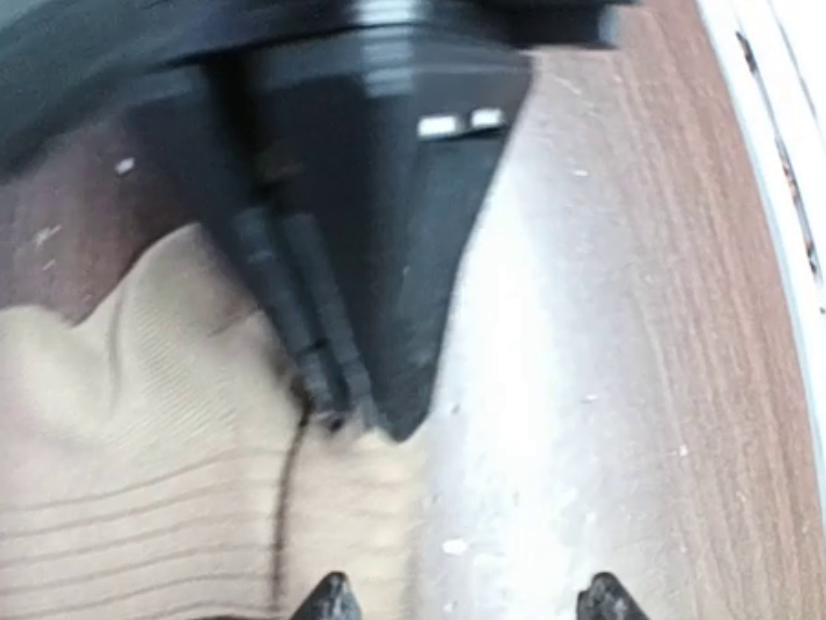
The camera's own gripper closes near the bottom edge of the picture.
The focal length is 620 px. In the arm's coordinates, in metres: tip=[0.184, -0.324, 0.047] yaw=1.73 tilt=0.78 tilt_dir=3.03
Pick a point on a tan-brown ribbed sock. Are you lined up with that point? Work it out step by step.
Tan-brown ribbed sock: at (84, 483)
Where the gripper would land if lowered straight down: (422, 567)
Error right in the picture ≈ -0.079 m
Error up in the picture ≈ 0.014 m
Picture right, in the arm's axes = (cos(yaw), sin(yaw)) = (cos(1.73), sin(1.73)) = (-0.159, 0.987)
Picture up, in the arm's axes = (-sin(yaw), cos(yaw)) = (-0.987, -0.159)
Move = error right * picture right + error up * picture up = -0.079 * (-0.159, 0.987) + 0.014 * (-0.987, -0.159) = (-0.001, -0.080) m
Goal = tip + move = (0.184, -0.324) + (-0.001, -0.080) = (0.183, -0.404) m
Distance to move = sqrt((-0.001)^2 + (-0.080)^2) = 0.080 m
Lined up (within 0.02 m)? 0.080 >= 0.02, so no
